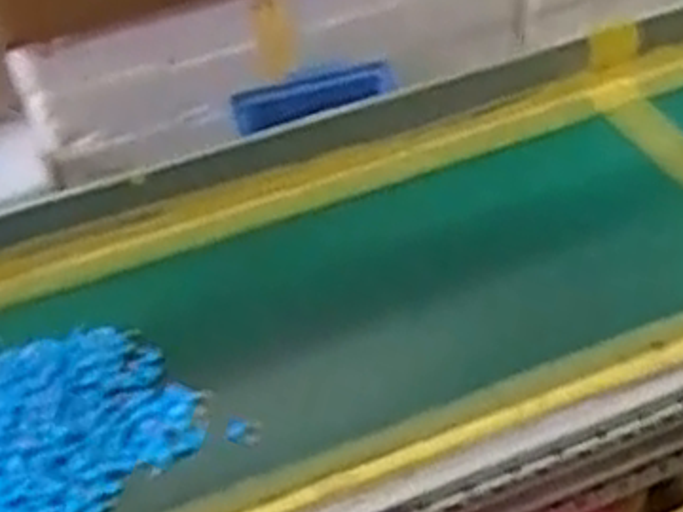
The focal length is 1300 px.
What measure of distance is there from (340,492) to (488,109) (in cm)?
25.2

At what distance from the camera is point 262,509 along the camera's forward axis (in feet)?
1.63

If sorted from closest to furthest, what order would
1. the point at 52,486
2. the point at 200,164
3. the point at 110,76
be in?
the point at 52,486 < the point at 200,164 < the point at 110,76

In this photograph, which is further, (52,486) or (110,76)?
(110,76)

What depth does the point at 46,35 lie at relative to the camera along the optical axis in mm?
708

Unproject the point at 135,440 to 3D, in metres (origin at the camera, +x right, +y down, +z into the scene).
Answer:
(-0.079, 0.071, 0.518)

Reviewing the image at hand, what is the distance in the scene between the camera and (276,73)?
772 millimetres

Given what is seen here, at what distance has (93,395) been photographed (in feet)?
1.76

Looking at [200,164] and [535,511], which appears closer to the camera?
[535,511]

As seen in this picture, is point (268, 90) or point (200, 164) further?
point (268, 90)

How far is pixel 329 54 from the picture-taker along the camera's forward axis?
0.78m

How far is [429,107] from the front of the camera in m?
0.67

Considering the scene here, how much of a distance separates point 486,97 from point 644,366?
0.662ft

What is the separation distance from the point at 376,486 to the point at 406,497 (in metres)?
0.01

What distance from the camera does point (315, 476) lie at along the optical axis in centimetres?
50.2

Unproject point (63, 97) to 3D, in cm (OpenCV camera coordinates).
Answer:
(-15.2, -8.8, 73.5)

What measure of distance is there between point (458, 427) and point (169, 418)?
4.51 inches

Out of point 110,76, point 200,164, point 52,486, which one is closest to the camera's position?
point 52,486

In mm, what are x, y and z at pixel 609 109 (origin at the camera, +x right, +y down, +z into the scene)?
(145, -79, 691)

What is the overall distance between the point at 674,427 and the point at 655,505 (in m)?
0.06

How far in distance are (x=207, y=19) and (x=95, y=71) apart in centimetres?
6.8

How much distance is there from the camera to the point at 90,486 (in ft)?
1.64

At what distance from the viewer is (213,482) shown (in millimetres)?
509
